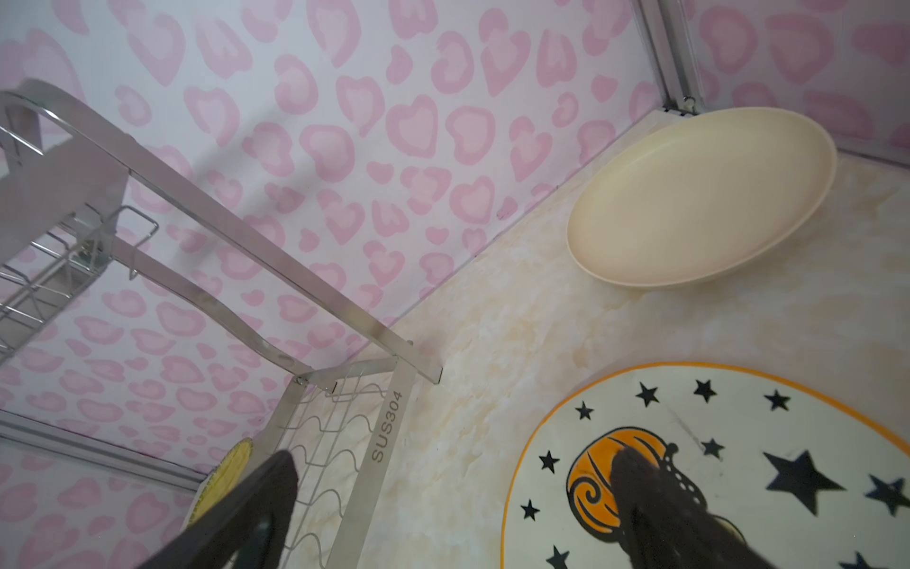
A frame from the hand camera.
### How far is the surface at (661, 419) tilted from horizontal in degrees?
Approx. 13 deg

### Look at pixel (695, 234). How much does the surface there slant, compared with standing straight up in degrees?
Approx. 89 deg

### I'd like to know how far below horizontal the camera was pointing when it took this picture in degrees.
Approx. 31 deg

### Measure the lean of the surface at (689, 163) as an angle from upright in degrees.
Approx. 69 deg

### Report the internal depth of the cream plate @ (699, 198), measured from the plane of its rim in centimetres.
Approx. 2.6cm

